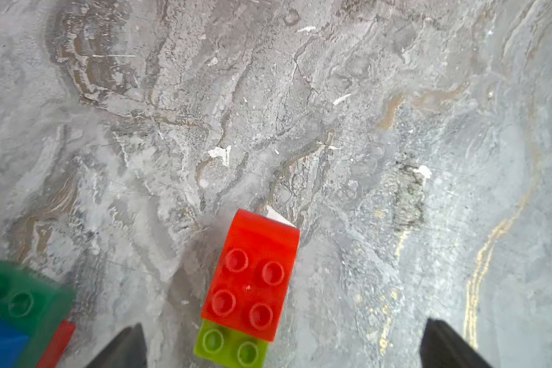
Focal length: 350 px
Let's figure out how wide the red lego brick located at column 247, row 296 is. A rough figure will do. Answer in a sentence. From the image, the width of the red lego brick located at column 247, row 296 is estimated at 31 mm.
